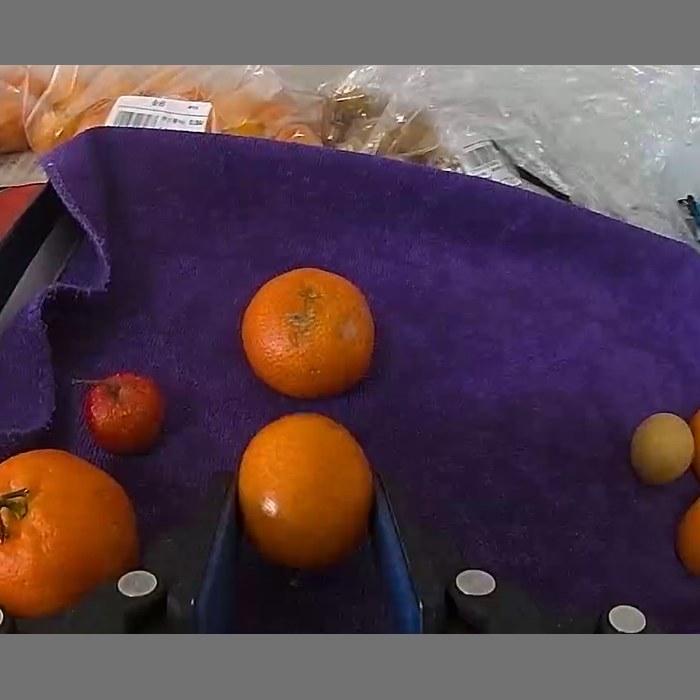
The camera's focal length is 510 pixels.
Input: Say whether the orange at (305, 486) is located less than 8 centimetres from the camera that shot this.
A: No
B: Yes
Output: A
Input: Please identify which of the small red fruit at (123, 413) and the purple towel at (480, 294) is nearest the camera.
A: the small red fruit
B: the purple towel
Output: A
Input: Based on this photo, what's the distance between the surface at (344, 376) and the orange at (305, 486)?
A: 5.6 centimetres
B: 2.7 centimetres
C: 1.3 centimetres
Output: A
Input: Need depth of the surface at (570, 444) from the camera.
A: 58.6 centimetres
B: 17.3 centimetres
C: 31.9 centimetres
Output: B
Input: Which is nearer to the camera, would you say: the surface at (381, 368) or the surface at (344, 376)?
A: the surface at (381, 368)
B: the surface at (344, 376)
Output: B
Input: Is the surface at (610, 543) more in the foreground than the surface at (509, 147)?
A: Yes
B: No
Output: A
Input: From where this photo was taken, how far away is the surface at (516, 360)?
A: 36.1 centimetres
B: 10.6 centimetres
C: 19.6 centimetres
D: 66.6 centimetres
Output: C
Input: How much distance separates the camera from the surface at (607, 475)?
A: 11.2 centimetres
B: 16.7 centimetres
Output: B
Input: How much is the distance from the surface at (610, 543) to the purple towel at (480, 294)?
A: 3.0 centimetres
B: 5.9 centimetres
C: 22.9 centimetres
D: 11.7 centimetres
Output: D
